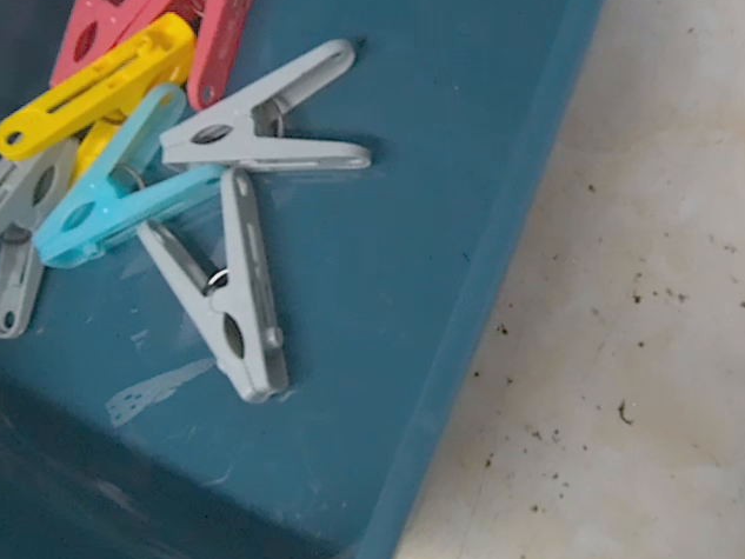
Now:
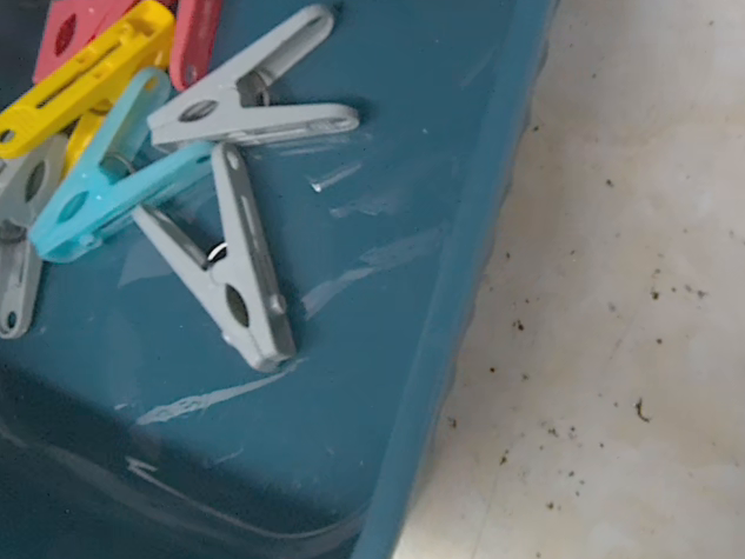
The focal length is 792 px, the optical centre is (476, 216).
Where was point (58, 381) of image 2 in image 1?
[44, 389]
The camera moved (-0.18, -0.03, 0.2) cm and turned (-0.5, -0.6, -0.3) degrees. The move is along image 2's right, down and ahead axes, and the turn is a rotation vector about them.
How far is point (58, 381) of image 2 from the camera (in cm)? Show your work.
Same point in image 1: (44, 389)
Lens distortion: small, but non-square pixels can throw off triangulation
Depth ~ 21.7 cm
